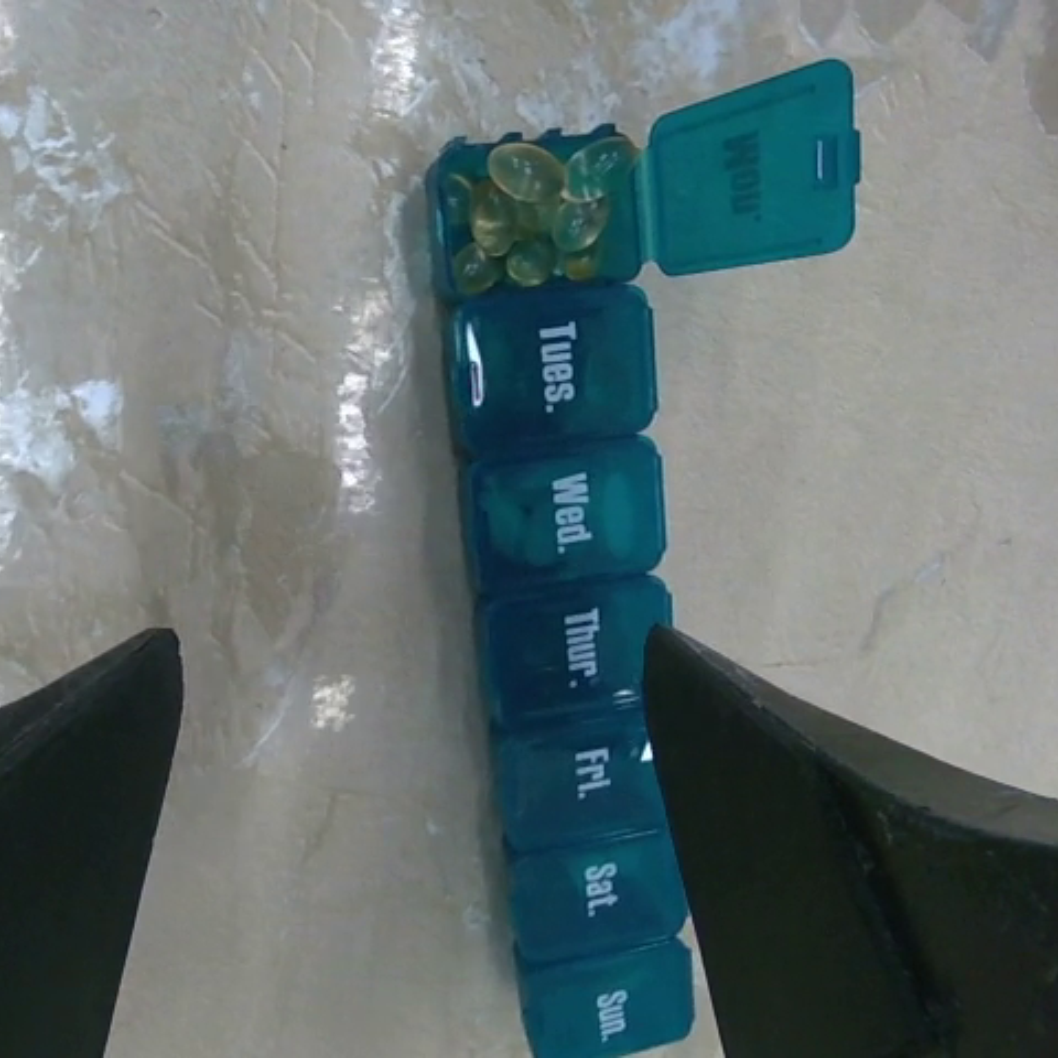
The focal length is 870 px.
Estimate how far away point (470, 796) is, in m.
0.205
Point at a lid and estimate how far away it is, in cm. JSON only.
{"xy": [750, 170], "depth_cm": 14.3}
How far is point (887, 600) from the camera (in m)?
0.218
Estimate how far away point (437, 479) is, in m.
0.187
